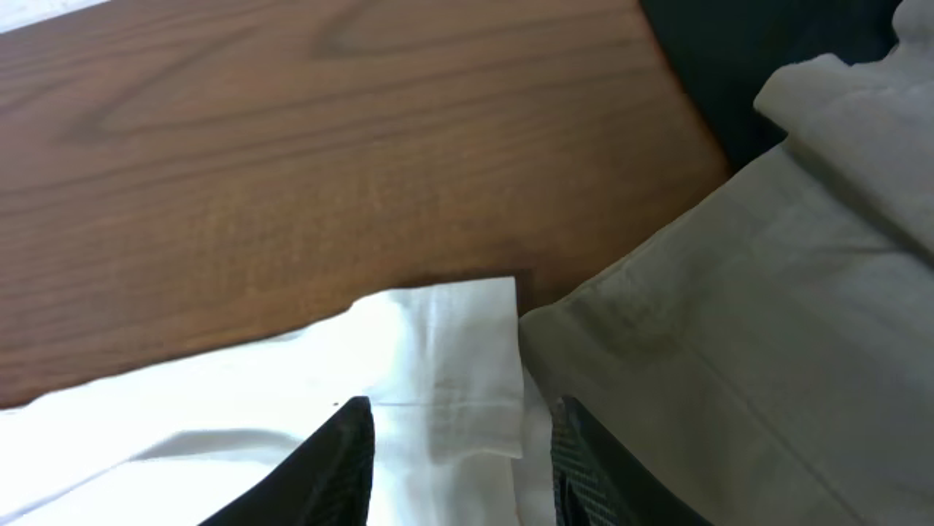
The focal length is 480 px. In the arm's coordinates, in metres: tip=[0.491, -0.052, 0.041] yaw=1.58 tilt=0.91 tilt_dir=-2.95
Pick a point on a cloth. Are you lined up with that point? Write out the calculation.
Cloth: at (137, 447)
Going straight down, the gripper lands at: (495, 451)
Offset right in the image ≈ -0.122 m
Offset up in the image ≈ 0.003 m
Image right, in the arm's axes = (cos(yaw), sin(yaw)) = (cos(1.58), sin(1.58)) = (-0.009, 1.000)
Image up, in the arm's axes = (-sin(yaw), cos(yaw)) = (-1.000, -0.009)
Move = offset right × image right + offset up × image up = -0.122 × (-0.009, 1.000) + 0.003 × (-1.000, -0.009) = (-0.002, -0.122) m
Target = tip + move = (0.491, -0.052) + (-0.002, -0.122) = (0.489, -0.174) m
Length of the move = √((-0.002)² + (-0.122)²) = 0.122 m
Lined up (within 0.02 m)? 0.122 ≥ 0.02, so no
